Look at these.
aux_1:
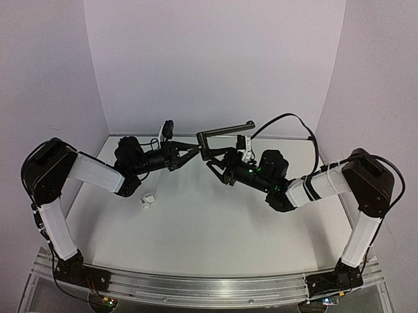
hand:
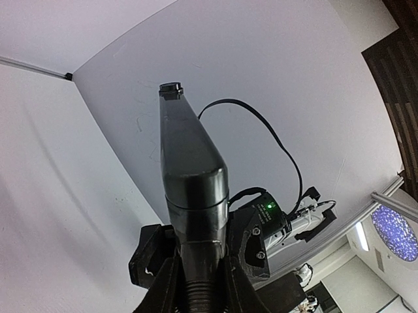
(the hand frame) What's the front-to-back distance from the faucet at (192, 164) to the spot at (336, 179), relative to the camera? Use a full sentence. The depth offset of the spot at (336, 179) relative to the faucet at (192, 164) is 24.7 inches.
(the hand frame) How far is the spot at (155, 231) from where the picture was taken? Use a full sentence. The camera is separated from the spot at (155, 231) by 7.3 inches.
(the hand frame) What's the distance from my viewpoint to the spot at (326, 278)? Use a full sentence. The range from the camera to the spot at (326, 278) is 167.9 inches.
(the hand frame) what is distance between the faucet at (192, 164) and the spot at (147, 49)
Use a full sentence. The distance of the faucet at (192, 164) from the spot at (147, 49) is about 27.4 inches.
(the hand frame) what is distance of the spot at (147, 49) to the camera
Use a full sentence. The spot at (147, 49) sits 26.0 inches from the camera.
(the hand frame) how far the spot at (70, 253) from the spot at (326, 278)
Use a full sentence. The distance from the spot at (70, 253) to the spot at (326, 278) is 231.8 inches.
